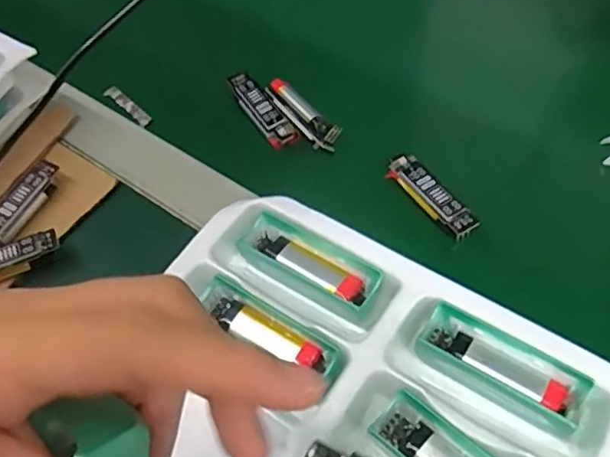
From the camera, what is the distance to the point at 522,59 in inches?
38.03

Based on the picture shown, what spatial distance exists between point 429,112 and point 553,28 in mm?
225

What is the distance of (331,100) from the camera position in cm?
99.0

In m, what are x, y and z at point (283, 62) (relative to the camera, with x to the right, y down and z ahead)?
(-0.031, -0.243, 0.890)

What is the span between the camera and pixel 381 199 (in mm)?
1135

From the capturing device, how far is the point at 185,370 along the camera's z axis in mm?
134

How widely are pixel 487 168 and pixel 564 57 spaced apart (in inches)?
9.26

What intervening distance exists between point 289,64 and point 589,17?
44.4 centimetres

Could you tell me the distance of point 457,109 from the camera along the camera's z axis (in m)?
1.037

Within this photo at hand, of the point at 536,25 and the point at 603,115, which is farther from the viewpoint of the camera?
the point at 603,115

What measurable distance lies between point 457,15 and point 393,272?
0.696m

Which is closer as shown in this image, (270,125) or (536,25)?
(270,125)

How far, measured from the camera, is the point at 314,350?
0.306 metres

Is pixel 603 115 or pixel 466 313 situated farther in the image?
pixel 603 115

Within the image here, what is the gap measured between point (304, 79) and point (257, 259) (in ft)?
2.093

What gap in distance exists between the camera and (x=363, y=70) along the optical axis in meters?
0.955

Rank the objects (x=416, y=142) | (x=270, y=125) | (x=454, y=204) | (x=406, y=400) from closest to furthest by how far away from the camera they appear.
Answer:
(x=406, y=400), (x=454, y=204), (x=270, y=125), (x=416, y=142)

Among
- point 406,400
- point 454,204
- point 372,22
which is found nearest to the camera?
point 406,400

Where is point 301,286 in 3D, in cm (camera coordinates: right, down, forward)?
(-0.2, 3.2, 33.1)

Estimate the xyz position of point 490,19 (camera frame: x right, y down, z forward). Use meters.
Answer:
(0.276, -0.311, 0.914)

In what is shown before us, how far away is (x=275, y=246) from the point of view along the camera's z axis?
0.343 m

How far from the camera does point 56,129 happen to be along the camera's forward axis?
41.5cm

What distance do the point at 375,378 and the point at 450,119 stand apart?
2.730ft
